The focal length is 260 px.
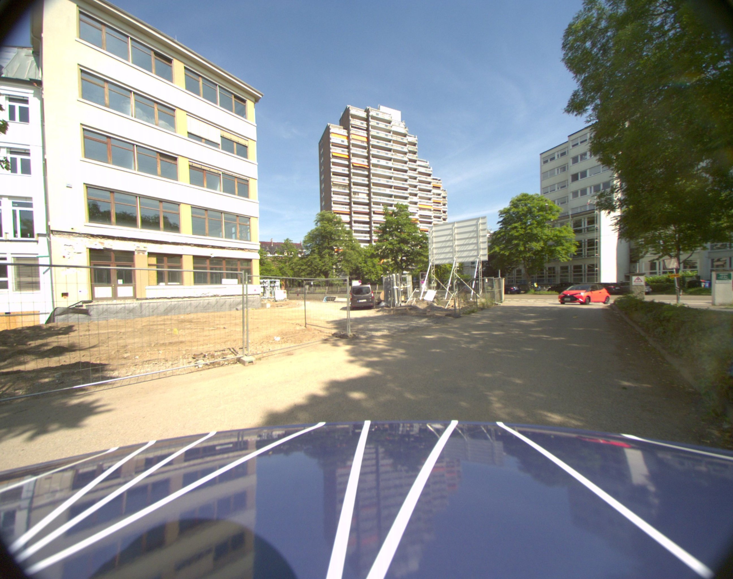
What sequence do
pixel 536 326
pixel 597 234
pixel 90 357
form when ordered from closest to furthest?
pixel 90 357 → pixel 536 326 → pixel 597 234

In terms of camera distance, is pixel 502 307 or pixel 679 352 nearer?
pixel 679 352

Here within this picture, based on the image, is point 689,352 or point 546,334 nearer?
point 689,352

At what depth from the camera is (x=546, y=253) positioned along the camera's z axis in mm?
36571

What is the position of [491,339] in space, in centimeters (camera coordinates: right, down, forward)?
(390, 148, 814)

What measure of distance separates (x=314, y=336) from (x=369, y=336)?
6.97 ft

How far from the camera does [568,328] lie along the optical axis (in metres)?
9.45

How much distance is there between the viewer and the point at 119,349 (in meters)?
7.89

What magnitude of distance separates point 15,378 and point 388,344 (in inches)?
321

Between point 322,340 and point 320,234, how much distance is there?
30039mm

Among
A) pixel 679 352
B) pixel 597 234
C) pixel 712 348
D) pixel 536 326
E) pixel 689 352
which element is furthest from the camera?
pixel 597 234

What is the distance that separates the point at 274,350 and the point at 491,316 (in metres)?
11.0

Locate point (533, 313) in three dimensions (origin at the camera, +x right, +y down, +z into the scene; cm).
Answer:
(892, 117, 1390)

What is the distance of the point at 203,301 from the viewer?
22019 mm

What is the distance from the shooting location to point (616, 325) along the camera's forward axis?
941 cm

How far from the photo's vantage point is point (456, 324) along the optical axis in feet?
37.3

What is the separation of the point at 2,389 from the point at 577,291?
82.0 ft

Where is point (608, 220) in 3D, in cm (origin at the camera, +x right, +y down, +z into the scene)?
(628, -189, 673)

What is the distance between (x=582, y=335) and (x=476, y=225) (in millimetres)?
14456

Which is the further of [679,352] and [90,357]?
[90,357]

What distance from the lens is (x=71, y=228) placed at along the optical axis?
16323 mm

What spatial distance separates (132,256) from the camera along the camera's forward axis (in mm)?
23055

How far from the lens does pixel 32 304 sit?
63.0ft
